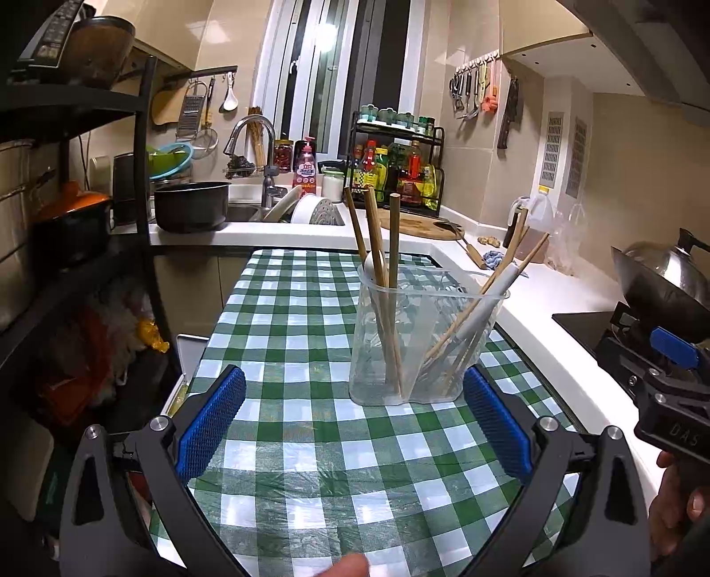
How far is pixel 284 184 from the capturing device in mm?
1150

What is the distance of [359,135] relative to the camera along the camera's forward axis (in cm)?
103.2

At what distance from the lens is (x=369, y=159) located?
39.77 inches

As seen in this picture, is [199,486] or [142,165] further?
[142,165]

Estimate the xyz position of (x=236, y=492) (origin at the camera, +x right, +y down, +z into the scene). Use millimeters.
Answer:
(-104, 178, 172)

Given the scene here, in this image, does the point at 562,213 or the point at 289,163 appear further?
the point at 289,163

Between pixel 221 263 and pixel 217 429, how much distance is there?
2.265 ft

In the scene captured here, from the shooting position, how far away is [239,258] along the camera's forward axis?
0.69 metres

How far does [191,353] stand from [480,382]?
0.90 metres

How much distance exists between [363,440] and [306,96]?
4.503 ft

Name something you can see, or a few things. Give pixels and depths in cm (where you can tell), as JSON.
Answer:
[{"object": "white spoon handle", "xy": [488, 298], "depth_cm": 24.0}, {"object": "black shelf", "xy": [146, 148]}, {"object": "green checked tablecloth", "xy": [311, 444], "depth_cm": 23.7}, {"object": "clear plastic utensil holder", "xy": [422, 342]}, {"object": "sink", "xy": [249, 213], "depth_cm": 92.1}]

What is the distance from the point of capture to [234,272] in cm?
70.1

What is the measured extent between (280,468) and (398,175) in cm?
113.5

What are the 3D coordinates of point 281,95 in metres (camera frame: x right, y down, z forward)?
(-0.364, -0.946, 1.058)

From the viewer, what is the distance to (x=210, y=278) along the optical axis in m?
0.70

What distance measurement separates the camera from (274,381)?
30.6cm

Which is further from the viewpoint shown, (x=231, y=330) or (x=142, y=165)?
(x=142, y=165)

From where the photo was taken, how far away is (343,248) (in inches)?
28.33
